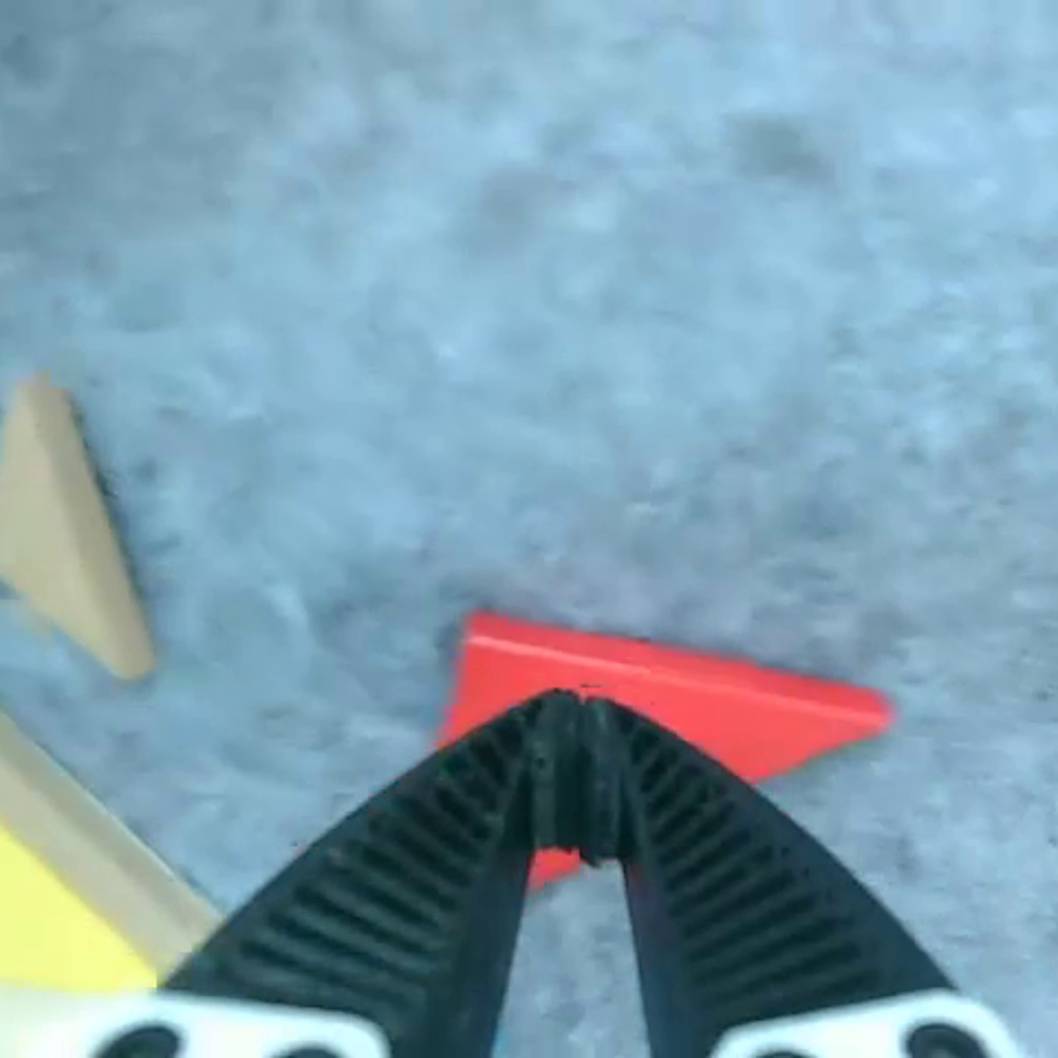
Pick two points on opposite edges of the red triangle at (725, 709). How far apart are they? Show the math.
Physical span ≈ 6.8 cm
Edge pixels: (458, 677), (885, 729)
Span in pixels = sqrt((885 - 458)^2 + (729 - 677)^2) = 430 px
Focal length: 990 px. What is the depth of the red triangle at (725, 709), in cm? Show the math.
Depth = focal length * physical span / span in pixels = 990 * 6.8 / 430 = 15.7 cm
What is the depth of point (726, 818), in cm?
10.3
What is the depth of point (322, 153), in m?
0.151
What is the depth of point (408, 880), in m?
0.091
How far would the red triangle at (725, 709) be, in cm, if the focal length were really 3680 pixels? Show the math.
Depth = focal length * physical span / span in pixels = 3680 * 6.8 / 430 = 58.2 cm
